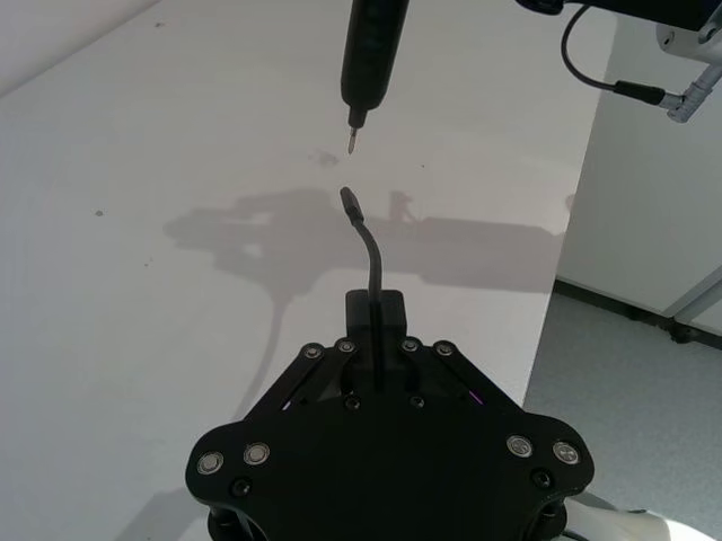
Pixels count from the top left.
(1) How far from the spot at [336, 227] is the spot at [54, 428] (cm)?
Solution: 25.6 cm
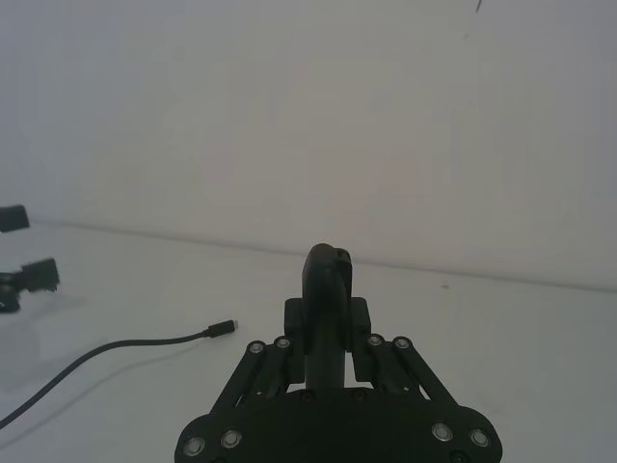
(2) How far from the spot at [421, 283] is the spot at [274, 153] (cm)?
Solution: 28.0 cm
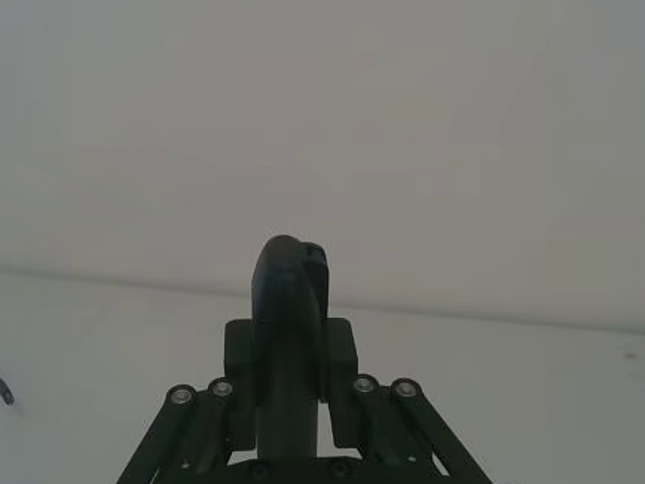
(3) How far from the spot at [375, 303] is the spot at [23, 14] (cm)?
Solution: 47.2 cm
